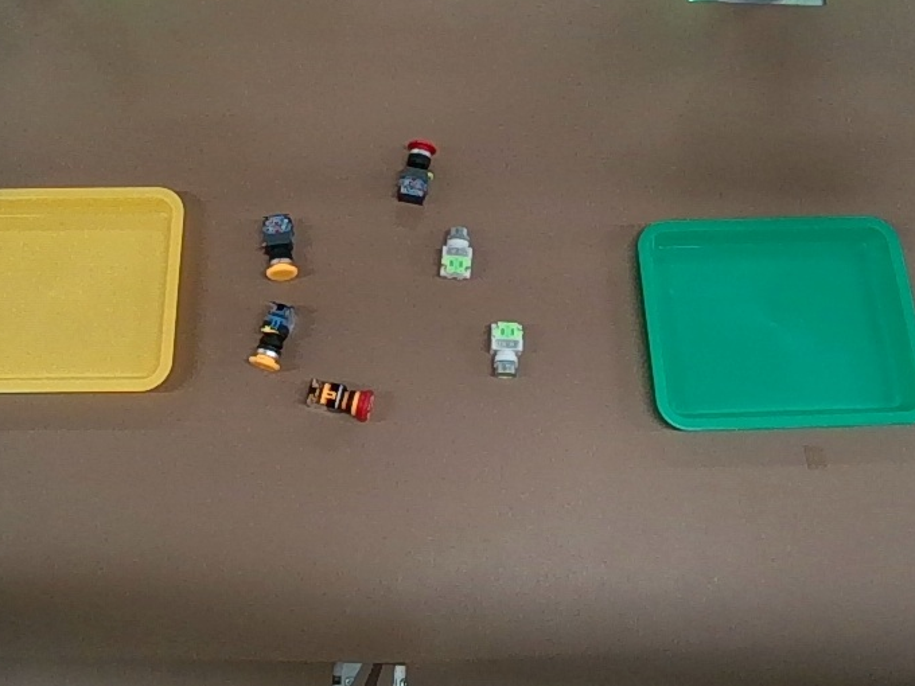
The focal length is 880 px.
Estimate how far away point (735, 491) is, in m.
1.03
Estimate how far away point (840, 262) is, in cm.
111.5
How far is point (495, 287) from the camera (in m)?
1.11
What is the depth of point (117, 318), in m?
1.10
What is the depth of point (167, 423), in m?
1.05
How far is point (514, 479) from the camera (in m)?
1.03
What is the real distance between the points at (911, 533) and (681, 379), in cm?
30.5
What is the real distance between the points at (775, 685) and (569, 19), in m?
0.87
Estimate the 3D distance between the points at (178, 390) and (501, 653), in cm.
48.1
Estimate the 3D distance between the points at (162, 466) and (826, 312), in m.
0.84
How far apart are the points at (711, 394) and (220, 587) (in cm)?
62.1
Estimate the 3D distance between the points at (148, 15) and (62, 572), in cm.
74.6
